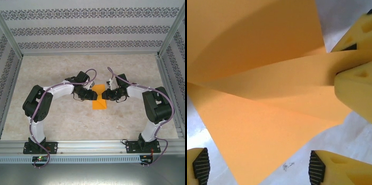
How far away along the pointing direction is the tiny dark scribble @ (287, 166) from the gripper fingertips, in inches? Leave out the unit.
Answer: 2.0
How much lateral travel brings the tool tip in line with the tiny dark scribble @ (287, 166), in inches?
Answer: 0.9 right
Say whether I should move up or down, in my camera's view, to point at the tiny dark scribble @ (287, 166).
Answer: down
